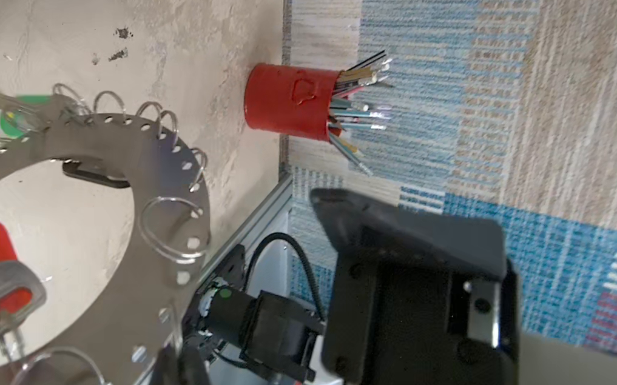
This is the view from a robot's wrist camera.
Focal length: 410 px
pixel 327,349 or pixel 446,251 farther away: Pixel 327,349.
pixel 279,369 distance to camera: 494 mm.
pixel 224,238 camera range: 590 mm.
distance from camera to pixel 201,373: 84 mm.
